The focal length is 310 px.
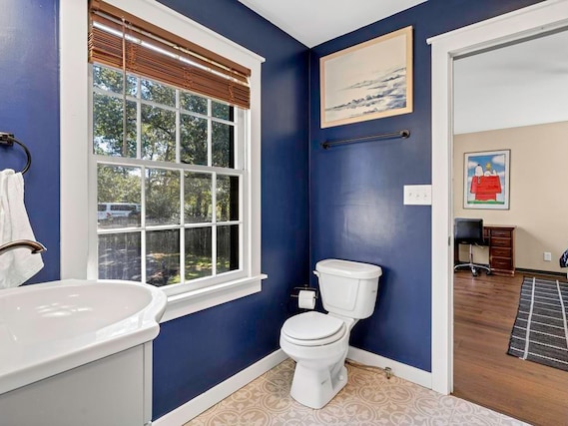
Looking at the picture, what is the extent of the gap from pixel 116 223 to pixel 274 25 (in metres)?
1.64

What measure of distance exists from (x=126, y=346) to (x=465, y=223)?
5.09 meters

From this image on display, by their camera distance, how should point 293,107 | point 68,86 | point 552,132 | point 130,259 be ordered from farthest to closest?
point 552,132, point 293,107, point 130,259, point 68,86

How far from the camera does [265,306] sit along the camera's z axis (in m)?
2.09

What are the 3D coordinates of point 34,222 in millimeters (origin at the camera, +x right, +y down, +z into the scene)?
(-921, 37, 1179)

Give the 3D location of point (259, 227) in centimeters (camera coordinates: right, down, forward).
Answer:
(-16, 10, 205)

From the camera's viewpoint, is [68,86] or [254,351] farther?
[254,351]

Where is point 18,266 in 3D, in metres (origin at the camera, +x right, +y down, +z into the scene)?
(-0.87, 0.18, 1.04)

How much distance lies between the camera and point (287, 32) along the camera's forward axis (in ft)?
7.24

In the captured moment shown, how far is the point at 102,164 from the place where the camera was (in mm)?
1401

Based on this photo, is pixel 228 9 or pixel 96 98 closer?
pixel 96 98

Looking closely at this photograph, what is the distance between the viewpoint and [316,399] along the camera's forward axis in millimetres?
1714

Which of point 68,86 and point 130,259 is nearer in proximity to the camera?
point 68,86

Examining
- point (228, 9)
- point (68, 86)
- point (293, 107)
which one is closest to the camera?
point (68, 86)

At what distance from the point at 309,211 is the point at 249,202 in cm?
65

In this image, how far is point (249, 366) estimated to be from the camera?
198 centimetres

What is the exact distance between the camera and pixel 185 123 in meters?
1.71

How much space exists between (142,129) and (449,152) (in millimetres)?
1706

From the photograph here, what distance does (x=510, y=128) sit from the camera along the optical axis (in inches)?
191

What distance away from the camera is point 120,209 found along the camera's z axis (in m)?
1.47

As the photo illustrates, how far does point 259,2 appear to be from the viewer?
188 cm

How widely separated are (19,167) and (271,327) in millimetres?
1629

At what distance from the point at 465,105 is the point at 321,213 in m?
2.89
